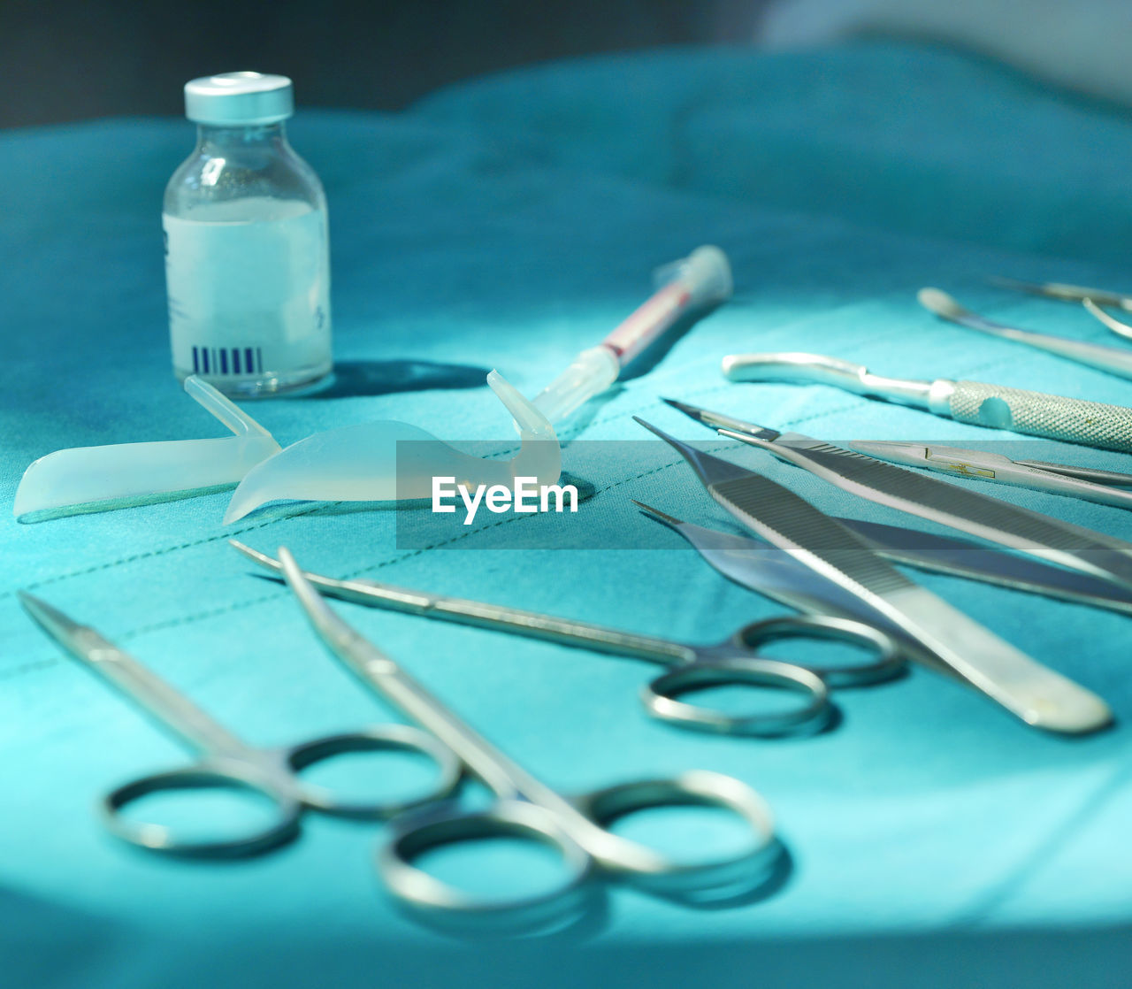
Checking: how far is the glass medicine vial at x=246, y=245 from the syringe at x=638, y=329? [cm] 8.5 centimetres
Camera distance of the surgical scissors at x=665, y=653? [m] 0.252 metres
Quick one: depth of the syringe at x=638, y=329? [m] 0.388 metres
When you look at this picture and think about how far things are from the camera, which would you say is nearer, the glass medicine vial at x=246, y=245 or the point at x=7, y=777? the point at x=7, y=777
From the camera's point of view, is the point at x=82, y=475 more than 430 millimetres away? no
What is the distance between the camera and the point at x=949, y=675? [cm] 25.2 centimetres
